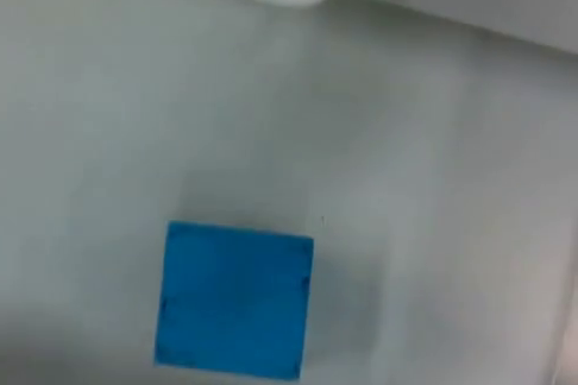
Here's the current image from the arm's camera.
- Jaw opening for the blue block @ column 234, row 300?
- 5.1 centimetres.
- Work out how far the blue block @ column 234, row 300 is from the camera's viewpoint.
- 25.0 centimetres.
